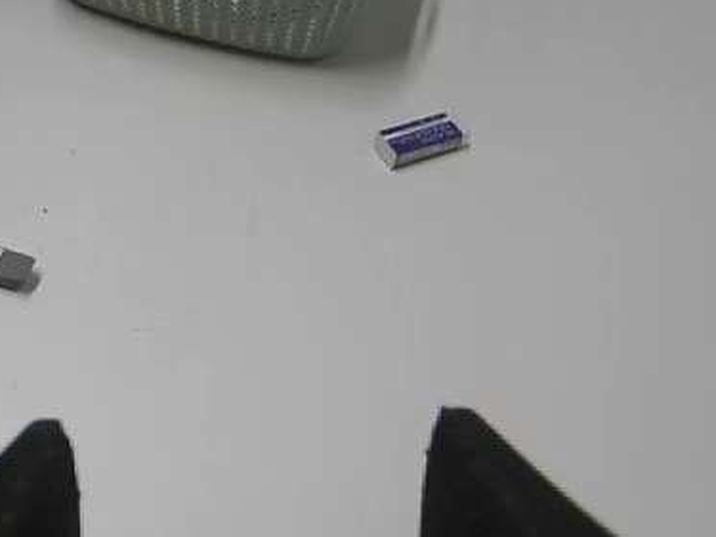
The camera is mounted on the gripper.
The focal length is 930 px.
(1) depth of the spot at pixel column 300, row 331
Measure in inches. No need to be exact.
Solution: About 16 inches from the camera.
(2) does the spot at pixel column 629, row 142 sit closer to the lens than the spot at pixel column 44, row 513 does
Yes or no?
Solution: no
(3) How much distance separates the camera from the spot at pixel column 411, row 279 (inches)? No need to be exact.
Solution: The spot at pixel column 411, row 279 sits about 17 inches away.
